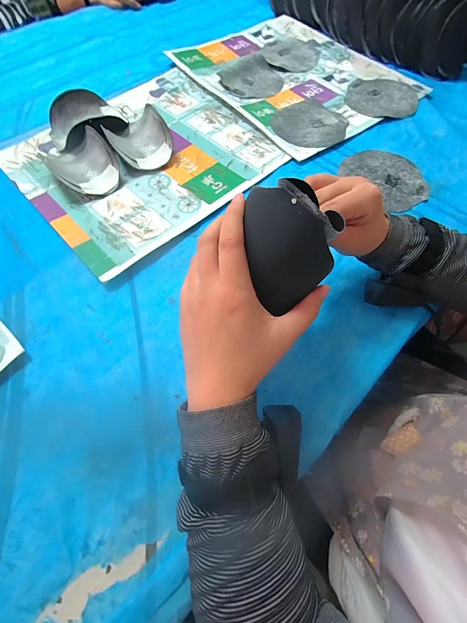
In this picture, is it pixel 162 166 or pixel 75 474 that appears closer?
pixel 75 474

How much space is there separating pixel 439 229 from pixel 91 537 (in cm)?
49.0

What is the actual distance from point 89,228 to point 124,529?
1.262ft

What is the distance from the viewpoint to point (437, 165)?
478 millimetres

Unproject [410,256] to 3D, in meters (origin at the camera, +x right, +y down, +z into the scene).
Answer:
(0.198, -0.061, 0.288)

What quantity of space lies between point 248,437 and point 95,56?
2.986 feet

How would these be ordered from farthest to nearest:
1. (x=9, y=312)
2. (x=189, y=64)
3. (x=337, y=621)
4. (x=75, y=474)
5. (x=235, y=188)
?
(x=189, y=64), (x=235, y=188), (x=9, y=312), (x=75, y=474), (x=337, y=621)

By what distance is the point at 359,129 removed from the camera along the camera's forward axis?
51.5 centimetres

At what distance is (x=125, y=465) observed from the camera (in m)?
0.27

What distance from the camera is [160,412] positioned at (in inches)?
11.47

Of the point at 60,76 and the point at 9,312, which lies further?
the point at 60,76

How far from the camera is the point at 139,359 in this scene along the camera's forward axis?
1.037 ft

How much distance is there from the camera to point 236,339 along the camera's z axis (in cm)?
18.8

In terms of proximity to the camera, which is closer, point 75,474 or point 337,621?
point 337,621

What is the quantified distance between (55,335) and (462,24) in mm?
990

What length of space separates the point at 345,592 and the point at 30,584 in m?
0.38

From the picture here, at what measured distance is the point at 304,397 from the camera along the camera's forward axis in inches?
11.56

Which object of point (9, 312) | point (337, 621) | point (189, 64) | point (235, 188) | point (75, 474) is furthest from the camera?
point (189, 64)

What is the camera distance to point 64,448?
0.912 feet

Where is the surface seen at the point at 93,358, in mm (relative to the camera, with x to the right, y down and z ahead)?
(-171, 57, 313)

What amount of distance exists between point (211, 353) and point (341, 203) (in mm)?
178

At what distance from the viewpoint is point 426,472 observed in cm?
24.6

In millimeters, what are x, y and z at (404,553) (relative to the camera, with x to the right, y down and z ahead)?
(135, 191, 204)
